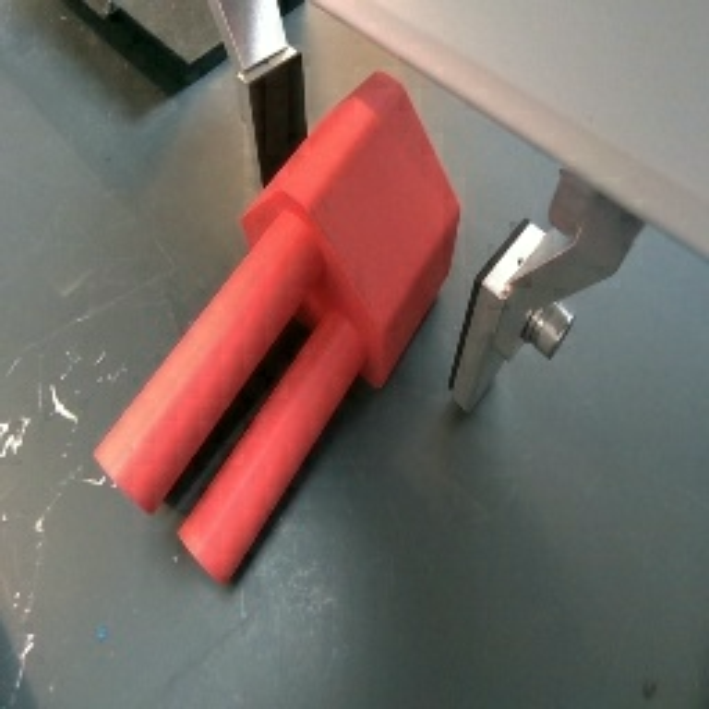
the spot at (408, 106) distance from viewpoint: 11.5 centimeters.
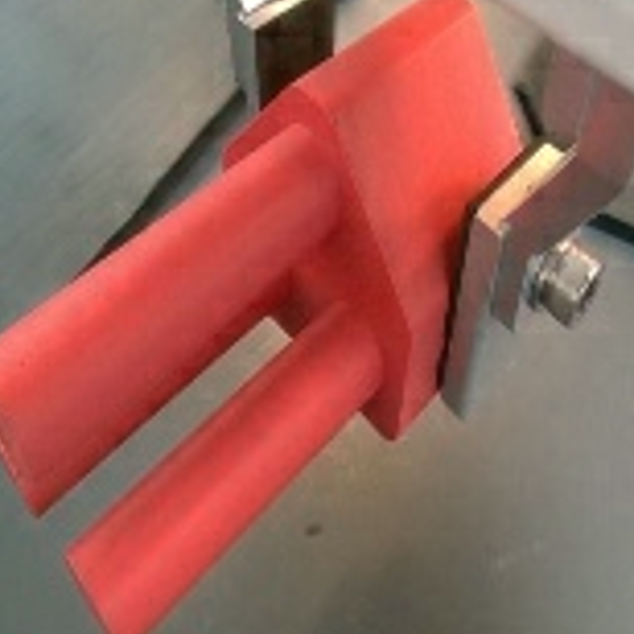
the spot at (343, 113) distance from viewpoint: 11.8 centimeters.
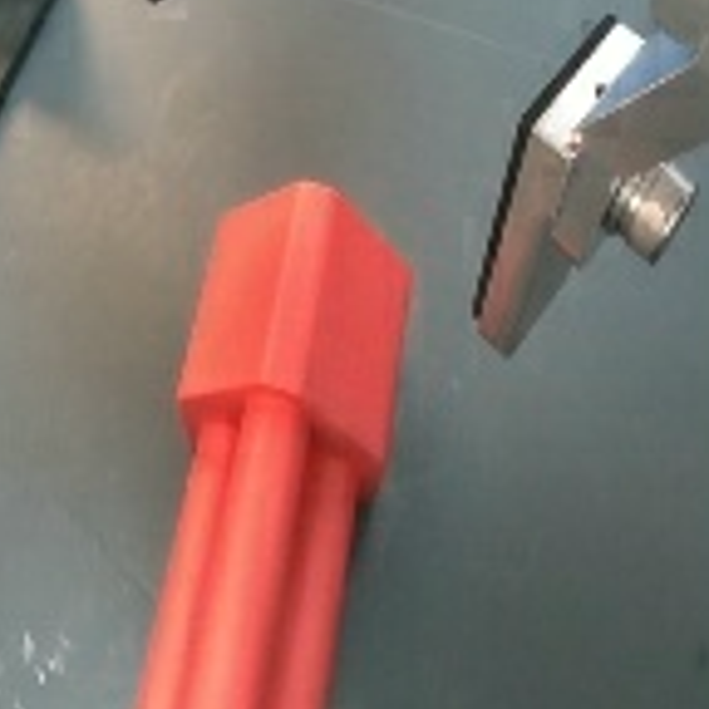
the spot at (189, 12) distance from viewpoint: 26.9 centimeters.
